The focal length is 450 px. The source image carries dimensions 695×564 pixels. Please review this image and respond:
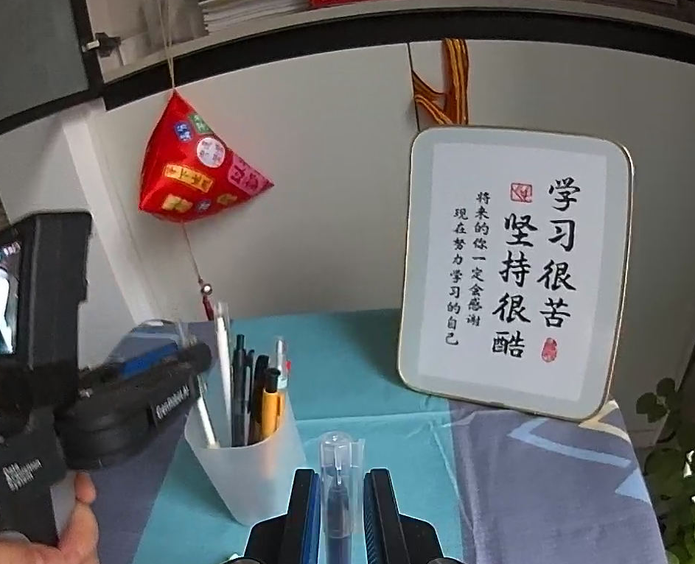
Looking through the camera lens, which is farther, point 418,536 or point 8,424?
point 8,424

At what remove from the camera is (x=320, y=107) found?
62.4 centimetres

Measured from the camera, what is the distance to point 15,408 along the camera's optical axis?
0.125m

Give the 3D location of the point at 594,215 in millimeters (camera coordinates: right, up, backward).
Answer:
(197, 61, -326)

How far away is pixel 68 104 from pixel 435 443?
699mm

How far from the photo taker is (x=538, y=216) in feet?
1.141

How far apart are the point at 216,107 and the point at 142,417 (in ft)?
1.937

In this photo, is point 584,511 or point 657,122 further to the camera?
point 657,122

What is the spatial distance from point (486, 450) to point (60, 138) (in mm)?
753

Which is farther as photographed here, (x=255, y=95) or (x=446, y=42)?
(x=255, y=95)

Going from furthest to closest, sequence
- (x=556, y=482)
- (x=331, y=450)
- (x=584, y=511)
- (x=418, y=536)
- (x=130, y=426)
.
1. (x=556, y=482)
2. (x=584, y=511)
3. (x=130, y=426)
4. (x=331, y=450)
5. (x=418, y=536)

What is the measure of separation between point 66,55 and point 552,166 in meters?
0.723

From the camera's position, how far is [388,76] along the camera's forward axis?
0.590m

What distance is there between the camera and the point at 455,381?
38.5 centimetres

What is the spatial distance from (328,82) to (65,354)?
0.562 m

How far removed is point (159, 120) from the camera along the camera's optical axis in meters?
0.609

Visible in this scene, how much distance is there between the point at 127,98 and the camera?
65.9 cm

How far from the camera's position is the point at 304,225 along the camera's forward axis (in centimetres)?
71.8

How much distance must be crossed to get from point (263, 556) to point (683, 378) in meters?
1.013

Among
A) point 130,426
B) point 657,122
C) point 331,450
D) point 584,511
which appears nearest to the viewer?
point 331,450

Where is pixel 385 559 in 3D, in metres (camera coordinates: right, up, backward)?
(0.007, -0.052, -0.074)

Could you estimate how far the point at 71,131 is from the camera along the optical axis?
0.625 metres

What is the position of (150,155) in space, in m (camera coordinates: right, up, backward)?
(-0.269, 0.186, -0.578)
